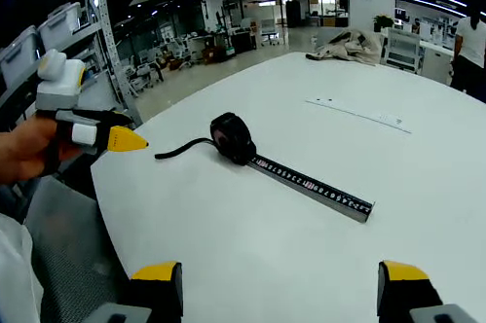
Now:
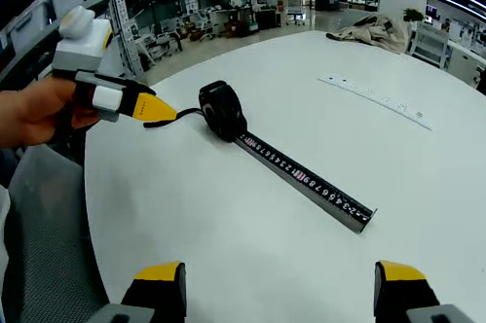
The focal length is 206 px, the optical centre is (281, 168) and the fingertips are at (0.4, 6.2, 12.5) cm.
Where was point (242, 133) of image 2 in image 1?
[253, 157]
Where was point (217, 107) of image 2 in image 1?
[231, 136]
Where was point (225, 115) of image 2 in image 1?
[238, 142]
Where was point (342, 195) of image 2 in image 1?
[346, 195]
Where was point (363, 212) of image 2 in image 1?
[365, 206]
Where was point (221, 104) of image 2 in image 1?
[234, 133]
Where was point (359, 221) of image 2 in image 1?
[364, 213]
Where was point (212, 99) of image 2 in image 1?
[226, 130]
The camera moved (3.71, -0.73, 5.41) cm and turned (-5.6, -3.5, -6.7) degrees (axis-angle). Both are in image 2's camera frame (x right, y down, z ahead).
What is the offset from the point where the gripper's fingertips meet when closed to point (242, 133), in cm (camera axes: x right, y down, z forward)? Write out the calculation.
Same point in image 1: (253, 157)
Lens distortion: small
With the camera's turn undone = (253, 157) rotated by (5.6, 3.5, 6.7) degrees = (268, 134)
Parallax in x = 268 - 242 = 26 px
Pixels from centre = 268 - 281 = -13 px
Depth = (focal length · move right - pixels from centre · move ahead) / parallax = (206 · 3.71 - (-13) · 5.41) / 26 = (764.26 - (-70.33)) / 26 = 834.59 / 26 = 32.1 cm
Right of the camera = (x - centre x) · depth / focal length = (242 - 281) · 32.1 / 206 = -6.1 cm
Down from the camera = (y - centre y) · depth / focal length = (133 - 168) · 32.1 / 206 = -5.5 cm
Offset = (right, down, depth) - fingertips = (-6.1, -5.5, 32.1) - (0.4, 6.2, 12.5) = (-6.5, -11.7, 19.6) cm
Would the fingertips close on that exact spot? no
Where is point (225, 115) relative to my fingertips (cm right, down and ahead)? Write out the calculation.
Same point in image 1: (238, 142)
Lens distortion: small
With the camera's turn undone = (238, 142) rotated by (5.6, 3.5, 6.7) degrees = (255, 117)
Parallax in x = 255 - 225 = 30 px
Pixels from centre = 255 - 281 = -26 px
Depth = (focal length · move right - pixels from centre · move ahead) / parallax = (206 · 3.71 - (-26) · 5.41) / 30 = (764.26 - (-140.66)) / 30 = 904.92 / 30 = 30.2 cm
Right of the camera ≈ -8.6 cm
Down from the camera ≈ -8.2 cm
Offset = (right, down, depth) - fingertips = (-8.6, -8.2, 30.2) - (0.4, 6.2, 12.5) = (-9.0, -14.4, 17.7) cm
Would the fingertips close on that exact spot? no
